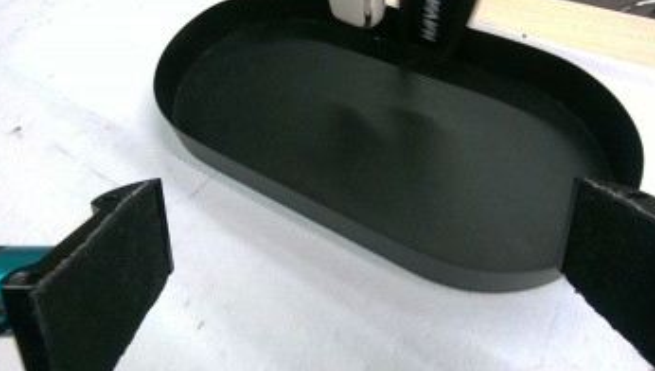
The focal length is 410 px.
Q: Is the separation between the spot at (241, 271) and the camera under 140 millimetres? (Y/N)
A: N
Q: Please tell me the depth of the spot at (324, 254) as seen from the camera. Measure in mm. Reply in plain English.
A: The distance between the camera and the spot at (324, 254) comes out to 224 millimetres.
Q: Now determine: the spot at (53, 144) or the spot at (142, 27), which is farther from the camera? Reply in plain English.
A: Ranking the spot at (53, 144) and the spot at (142, 27) by depth, the farther comes out as the spot at (142, 27).
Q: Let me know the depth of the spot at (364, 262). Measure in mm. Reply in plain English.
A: The camera sees the spot at (364, 262) at a depth of 219 millimetres.
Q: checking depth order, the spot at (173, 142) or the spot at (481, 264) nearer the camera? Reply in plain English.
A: For the spot at (173, 142) versus the spot at (481, 264), closer to the camera is the spot at (481, 264).
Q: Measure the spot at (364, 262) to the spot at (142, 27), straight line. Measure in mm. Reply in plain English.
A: The real-world distance between the spot at (364, 262) and the spot at (142, 27) is approximately 287 millimetres.
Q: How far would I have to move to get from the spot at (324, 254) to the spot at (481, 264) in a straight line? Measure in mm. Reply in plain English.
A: The real-world distance between the spot at (324, 254) and the spot at (481, 264) is approximately 81 millimetres.
